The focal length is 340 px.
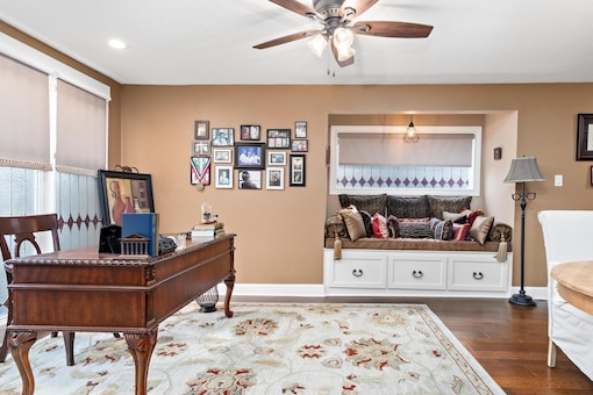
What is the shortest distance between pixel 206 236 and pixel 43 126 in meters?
1.82

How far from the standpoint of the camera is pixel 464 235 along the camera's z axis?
12.5ft

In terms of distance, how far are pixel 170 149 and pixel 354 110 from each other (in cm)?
218

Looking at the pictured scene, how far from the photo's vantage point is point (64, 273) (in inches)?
64.5

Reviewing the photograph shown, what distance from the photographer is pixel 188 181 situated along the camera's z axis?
4.13 metres

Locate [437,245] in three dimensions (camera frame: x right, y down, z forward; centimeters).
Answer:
(161, 55, 374)

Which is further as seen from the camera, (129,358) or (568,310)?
(129,358)

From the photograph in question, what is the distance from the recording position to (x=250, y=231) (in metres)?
4.04

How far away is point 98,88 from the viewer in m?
3.80

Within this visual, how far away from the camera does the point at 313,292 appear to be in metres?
3.89

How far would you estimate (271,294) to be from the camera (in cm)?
393

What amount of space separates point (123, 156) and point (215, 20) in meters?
2.25

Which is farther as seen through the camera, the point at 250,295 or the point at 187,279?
the point at 250,295

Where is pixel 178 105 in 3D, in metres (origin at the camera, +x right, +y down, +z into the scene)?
(-1.35, -1.06, 4.17)

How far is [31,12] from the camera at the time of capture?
106 inches

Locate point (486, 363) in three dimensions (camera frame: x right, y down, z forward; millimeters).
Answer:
(1259, 1097, 2116)

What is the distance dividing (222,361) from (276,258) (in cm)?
184

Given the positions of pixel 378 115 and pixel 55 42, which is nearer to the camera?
pixel 55 42

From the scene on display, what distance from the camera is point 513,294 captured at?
3.59 meters

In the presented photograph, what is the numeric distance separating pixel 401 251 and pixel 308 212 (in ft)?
3.80

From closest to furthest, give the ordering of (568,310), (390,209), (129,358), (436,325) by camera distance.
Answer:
(568,310) < (129,358) < (436,325) < (390,209)

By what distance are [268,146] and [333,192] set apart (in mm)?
1238

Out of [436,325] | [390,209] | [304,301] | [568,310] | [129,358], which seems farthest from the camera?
[390,209]
